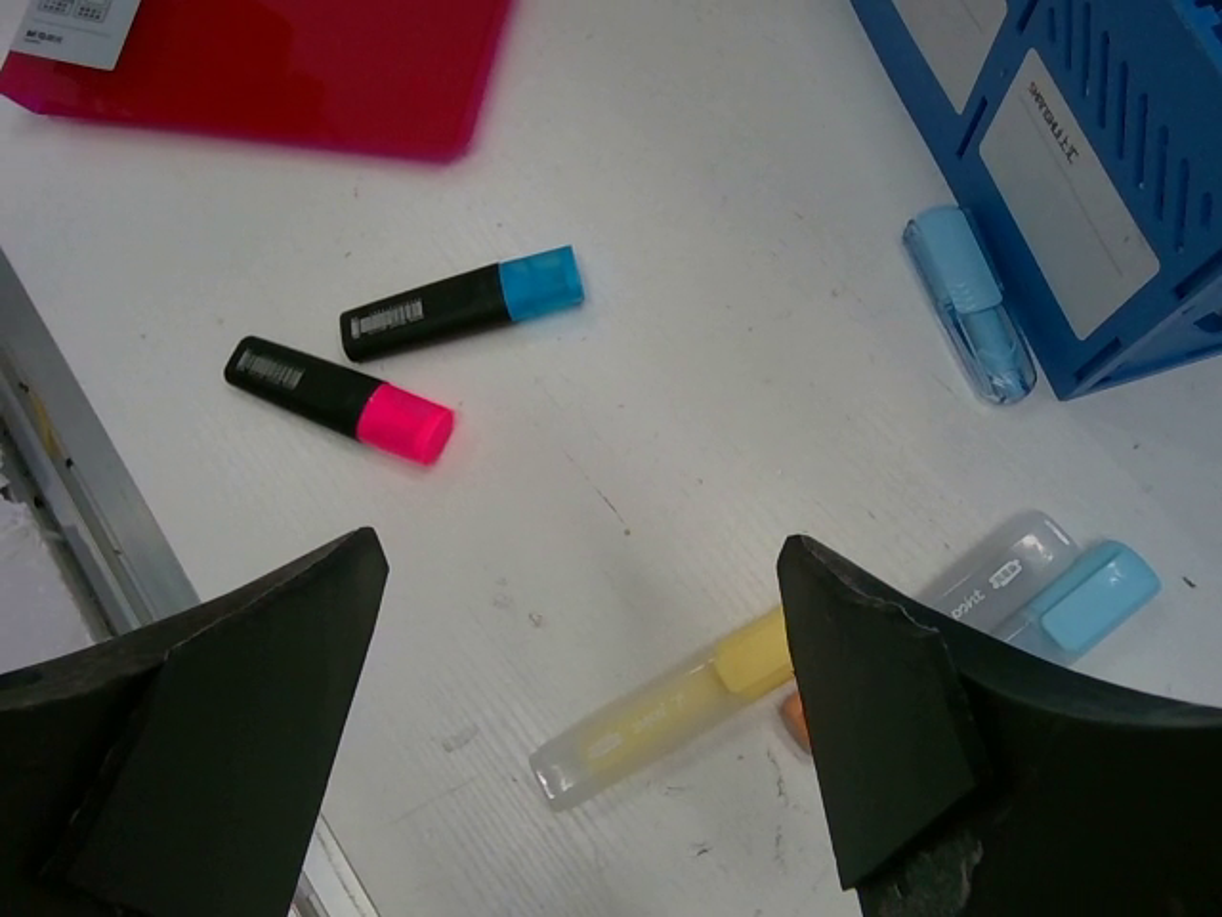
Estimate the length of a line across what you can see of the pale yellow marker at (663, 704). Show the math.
Physical size ≈ 2.4 cm
Edges: (651, 681), (684, 743)
Apparent size = sqrt((684 - 651)^2 + (743 - 681)^2) = 70 px
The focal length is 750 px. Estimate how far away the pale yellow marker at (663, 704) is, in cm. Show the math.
Depth = focal length * physical size / apparent size = 750 * 2.4 / 70 = 25.7 cm
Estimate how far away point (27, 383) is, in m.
0.356
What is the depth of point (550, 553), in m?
0.292
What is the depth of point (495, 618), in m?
0.288
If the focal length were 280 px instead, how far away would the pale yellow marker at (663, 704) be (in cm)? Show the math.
Depth = focal length * physical size / apparent size = 280 * 2.4 / 70 = 9.6 cm
